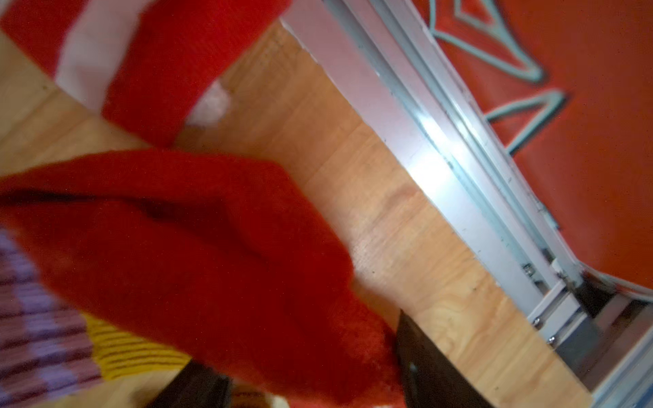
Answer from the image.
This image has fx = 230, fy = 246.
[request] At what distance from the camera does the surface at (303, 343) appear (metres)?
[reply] Roughly 0.081 meters.
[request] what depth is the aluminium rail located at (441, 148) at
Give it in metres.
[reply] It's 0.143 meters away.
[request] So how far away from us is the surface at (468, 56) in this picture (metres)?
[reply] It's 0.150 meters away.
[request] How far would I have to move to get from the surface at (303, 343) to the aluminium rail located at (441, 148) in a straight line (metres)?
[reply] Best guess: 0.128 meters.
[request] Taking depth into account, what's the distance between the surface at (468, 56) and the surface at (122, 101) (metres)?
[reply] My estimate is 0.188 meters.
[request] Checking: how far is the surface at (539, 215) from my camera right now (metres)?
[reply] I'd estimate 0.198 meters.
